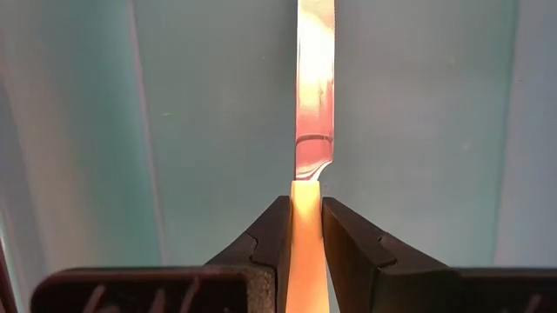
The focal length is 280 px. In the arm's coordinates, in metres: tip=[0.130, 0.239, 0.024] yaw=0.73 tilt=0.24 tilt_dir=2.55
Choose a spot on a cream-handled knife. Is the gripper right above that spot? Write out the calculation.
Cream-handled knife: at (312, 139)
Spot straight below the gripper: (307, 208)
Error right in the image ≈ 0.002 m
Error up in the image ≈ 0.026 m
Image right, in the arm's axes = (cos(yaw), sin(yaw)) = (cos(0.73), sin(0.73)) = (0.745, 0.667)
Image up, in the arm's axes = (-sin(yaw), cos(yaw)) = (-0.667, 0.745)
Move = error right · image right + error up · image up = 0.002 · (0.745, 0.667) + 0.026 · (-0.667, 0.745) = (-0.016, 0.021) m
Goal = tip + move = (0.130, 0.239) + (-0.016, 0.021) = (0.114, 0.260) m
Length of the move = √((-0.016)² + 0.021²) = 0.026 m
Lined up (within 0.02 m)? 0.026 ≥ 0.02, so no
